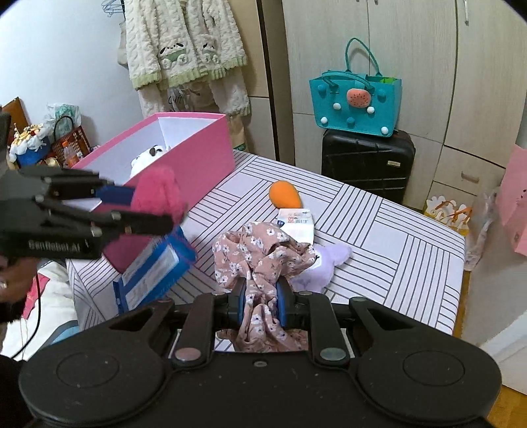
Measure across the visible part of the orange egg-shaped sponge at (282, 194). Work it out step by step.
True span ≈ 4.0 cm
Edge pixels: (269, 194), (298, 194)
Span in the image = 298 - 269 = 29 px
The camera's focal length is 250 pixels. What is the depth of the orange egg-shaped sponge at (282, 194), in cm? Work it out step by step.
Depth = focal length · true span / span in the image = 250 · 4.0 / 29 = 34.5 cm
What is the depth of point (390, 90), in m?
0.599
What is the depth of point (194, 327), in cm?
7.6
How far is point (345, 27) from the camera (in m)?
0.642
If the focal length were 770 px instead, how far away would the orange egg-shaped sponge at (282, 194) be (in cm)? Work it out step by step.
Depth = focal length · true span / span in the image = 770 · 4.0 / 29 = 106.2 cm
